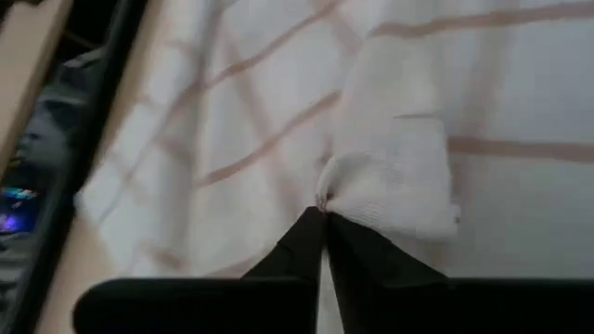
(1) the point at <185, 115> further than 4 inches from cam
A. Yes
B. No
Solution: A
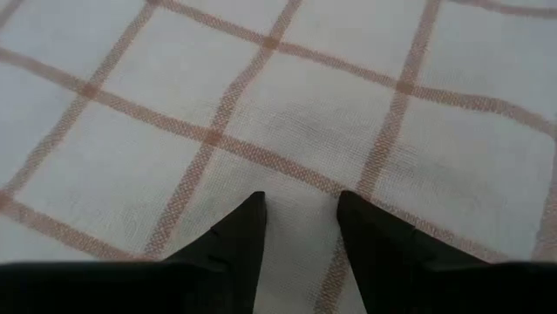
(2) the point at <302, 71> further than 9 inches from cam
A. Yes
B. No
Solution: B
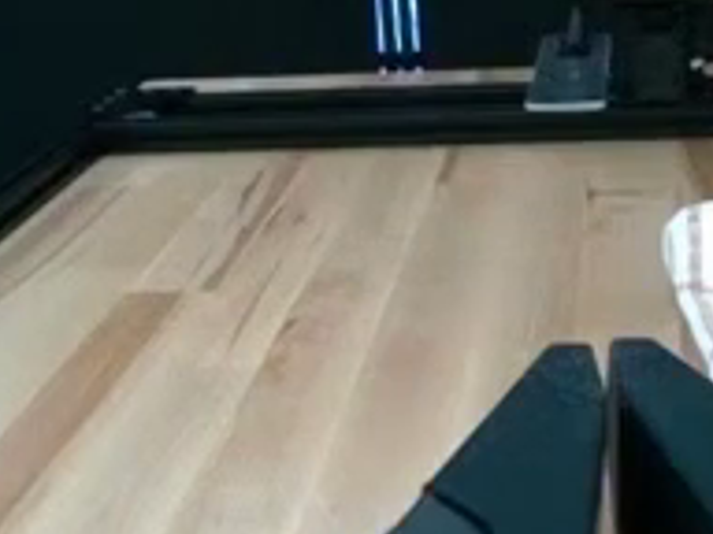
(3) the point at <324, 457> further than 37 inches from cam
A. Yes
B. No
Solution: B
